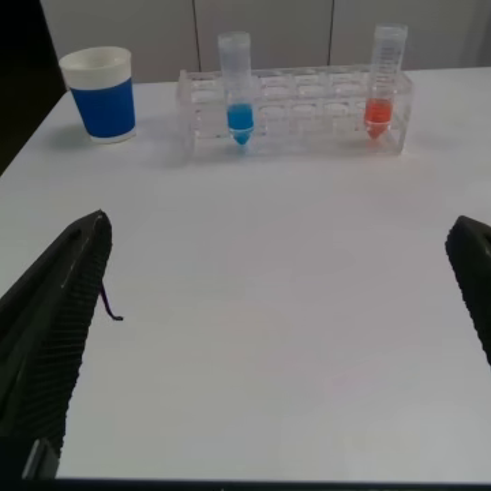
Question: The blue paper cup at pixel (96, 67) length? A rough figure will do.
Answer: 106 millimeters.

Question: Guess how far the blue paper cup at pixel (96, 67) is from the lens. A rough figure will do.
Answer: 459 millimeters.

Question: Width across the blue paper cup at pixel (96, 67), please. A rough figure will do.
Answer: 63 millimeters.

